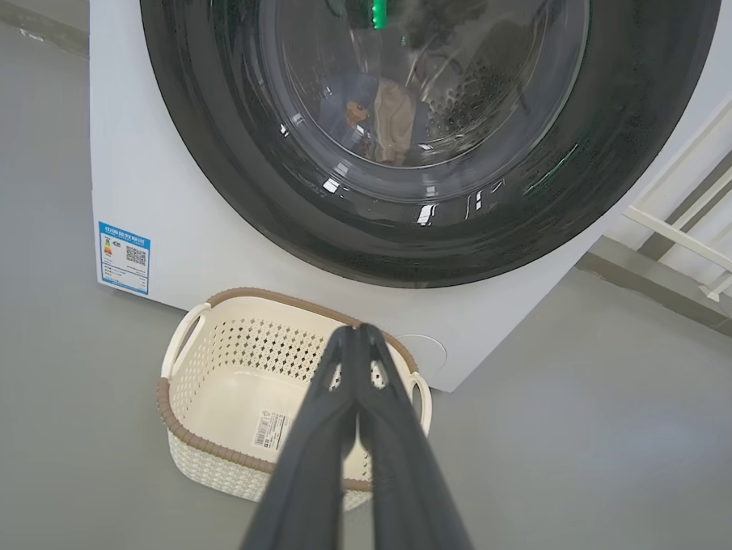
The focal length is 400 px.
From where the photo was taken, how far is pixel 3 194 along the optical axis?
0.58m

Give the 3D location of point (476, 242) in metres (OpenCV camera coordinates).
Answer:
(0.113, -0.032, 0.404)

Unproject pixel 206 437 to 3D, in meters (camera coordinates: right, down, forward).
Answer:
(-0.186, 0.190, 0.459)

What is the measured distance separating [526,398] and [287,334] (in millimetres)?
468

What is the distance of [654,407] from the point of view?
0.88 metres

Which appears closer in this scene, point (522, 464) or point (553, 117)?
point (553, 117)

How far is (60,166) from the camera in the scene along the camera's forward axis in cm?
65.9

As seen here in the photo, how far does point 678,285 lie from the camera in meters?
1.26

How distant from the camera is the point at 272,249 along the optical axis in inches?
18.73

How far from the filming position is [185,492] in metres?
0.41

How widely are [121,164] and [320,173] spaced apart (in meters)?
0.21

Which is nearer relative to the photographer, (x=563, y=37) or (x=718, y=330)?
(x=563, y=37)

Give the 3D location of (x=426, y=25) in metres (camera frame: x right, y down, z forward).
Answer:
(0.054, -0.221, 0.341)

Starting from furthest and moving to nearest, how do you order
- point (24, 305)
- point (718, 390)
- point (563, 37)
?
point (718, 390) > point (24, 305) > point (563, 37)

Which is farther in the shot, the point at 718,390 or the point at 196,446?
the point at 718,390

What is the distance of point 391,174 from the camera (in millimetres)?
426

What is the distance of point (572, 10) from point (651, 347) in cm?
105.9

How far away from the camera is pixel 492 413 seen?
659 mm

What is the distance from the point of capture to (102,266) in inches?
20.04

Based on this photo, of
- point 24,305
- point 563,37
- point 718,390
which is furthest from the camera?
point 718,390

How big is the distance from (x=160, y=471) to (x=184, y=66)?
15.86 inches

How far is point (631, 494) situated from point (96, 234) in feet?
2.97

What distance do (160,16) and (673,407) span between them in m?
1.19
